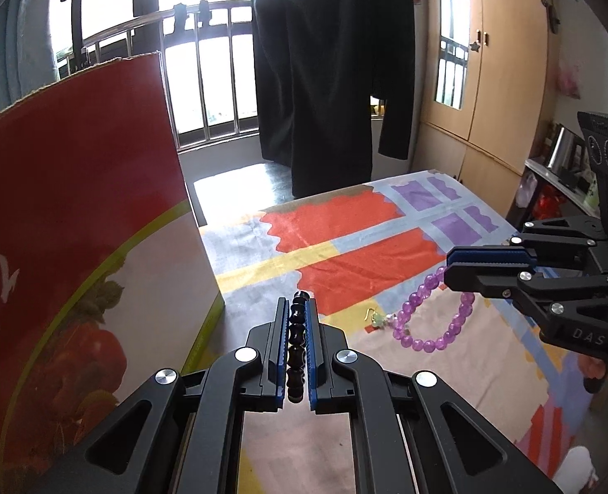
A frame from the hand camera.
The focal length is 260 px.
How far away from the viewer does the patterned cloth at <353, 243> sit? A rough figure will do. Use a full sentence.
The patterned cloth at <353, 243> is at a depth of 29 centimeters.
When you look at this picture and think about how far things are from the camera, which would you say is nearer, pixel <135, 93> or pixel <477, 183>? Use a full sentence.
The nearer to the camera, of pixel <135, 93> and pixel <477, 183>, is pixel <135, 93>.
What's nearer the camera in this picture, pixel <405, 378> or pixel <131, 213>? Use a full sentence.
Looking at pixel <405, 378> and pixel <131, 213>, what sits nearer the lens is pixel <405, 378>.
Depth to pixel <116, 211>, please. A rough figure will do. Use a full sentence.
From the lens, pixel <116, 211> is about 9 centimeters away.
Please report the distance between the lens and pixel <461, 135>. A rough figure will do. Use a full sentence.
Relative to the camera, pixel <461, 135> sits at a depth of 105 centimeters.
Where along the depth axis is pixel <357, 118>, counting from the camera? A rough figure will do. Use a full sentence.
From the viewpoint of this photo, pixel <357, 118> is 56 centimeters away.
